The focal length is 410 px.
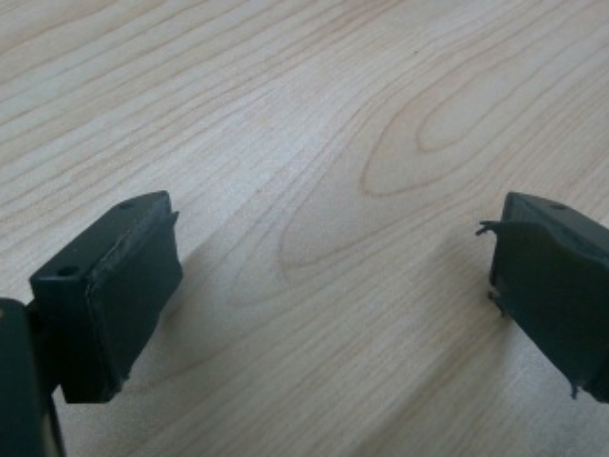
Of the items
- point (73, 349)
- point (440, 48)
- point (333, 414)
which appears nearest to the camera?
point (73, 349)

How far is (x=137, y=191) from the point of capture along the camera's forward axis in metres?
0.113

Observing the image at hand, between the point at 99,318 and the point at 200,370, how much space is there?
37mm

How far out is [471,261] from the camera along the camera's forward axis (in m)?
0.104

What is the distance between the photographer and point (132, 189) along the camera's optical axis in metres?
0.114

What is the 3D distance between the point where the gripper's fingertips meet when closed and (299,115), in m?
0.040

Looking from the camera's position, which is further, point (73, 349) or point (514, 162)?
point (514, 162)

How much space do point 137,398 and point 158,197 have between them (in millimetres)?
46

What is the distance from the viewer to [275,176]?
11.5 cm

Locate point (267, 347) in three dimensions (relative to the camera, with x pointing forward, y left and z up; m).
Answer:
(0.096, 0.009, -0.028)

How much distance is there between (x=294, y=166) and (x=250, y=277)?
0.034 metres

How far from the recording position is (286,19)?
0.458 feet

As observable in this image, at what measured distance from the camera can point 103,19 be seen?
0.460 ft

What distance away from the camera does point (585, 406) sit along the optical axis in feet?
0.299

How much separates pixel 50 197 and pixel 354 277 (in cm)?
8.5

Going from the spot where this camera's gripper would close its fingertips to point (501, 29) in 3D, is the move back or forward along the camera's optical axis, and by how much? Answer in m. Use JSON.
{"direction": "forward", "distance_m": 0.026}

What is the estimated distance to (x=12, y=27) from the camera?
139 millimetres

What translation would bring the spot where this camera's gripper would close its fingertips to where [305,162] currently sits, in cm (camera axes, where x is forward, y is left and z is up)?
(0.5, 1.0, 2.0)

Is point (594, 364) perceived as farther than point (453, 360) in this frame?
No

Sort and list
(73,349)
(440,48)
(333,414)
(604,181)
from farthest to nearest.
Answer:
(440,48) > (604,181) > (333,414) > (73,349)

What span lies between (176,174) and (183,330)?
0.143 feet

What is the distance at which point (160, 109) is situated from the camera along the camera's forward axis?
0.125 meters

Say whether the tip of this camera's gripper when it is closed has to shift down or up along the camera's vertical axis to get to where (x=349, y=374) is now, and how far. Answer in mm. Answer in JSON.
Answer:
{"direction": "down", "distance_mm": 31}

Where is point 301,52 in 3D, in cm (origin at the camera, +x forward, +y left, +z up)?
(13.4, 0.1, 5.7)

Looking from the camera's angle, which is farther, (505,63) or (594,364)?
(505,63)

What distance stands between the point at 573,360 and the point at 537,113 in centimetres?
8.3

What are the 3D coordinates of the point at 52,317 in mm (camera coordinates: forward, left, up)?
(62, 38, -13)
